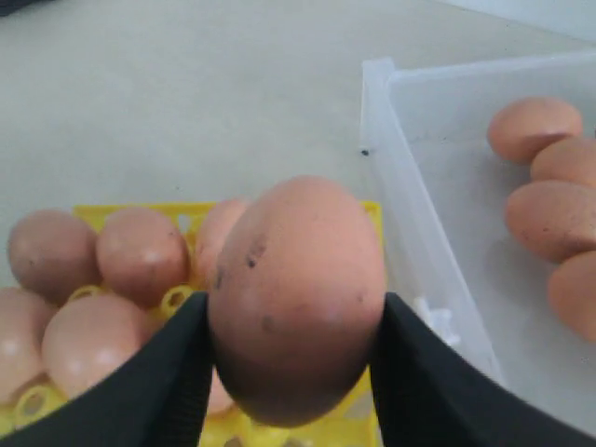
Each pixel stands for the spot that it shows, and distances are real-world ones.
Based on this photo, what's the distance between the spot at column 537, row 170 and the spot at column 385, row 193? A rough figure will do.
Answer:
0.09 m
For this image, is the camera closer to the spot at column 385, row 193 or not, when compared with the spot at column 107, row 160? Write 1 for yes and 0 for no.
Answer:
1
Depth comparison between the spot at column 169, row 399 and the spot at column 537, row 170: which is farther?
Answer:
the spot at column 537, row 170
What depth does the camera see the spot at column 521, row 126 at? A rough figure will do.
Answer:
0.29 m
